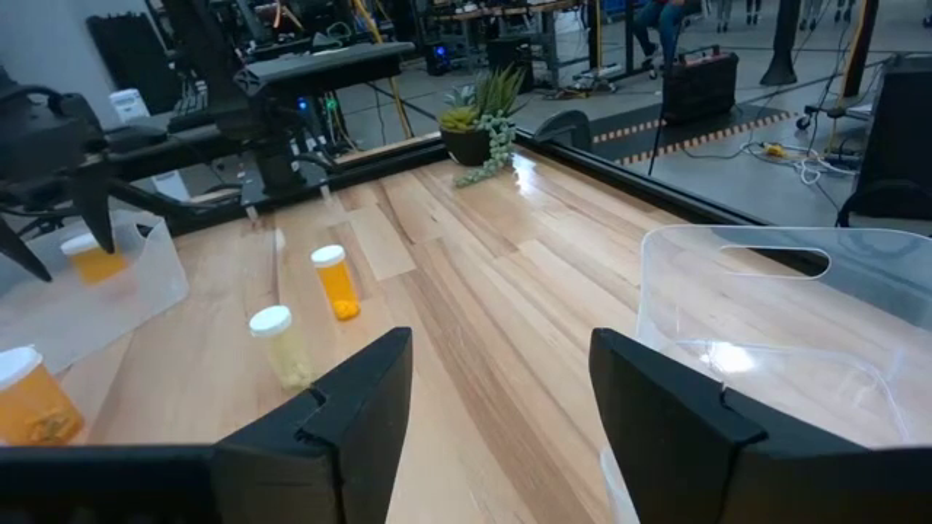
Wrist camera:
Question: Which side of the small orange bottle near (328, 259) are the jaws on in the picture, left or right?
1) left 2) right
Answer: 2)

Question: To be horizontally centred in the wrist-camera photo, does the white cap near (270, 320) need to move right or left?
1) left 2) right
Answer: 2)

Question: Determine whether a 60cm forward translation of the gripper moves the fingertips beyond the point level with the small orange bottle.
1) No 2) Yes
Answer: 2)

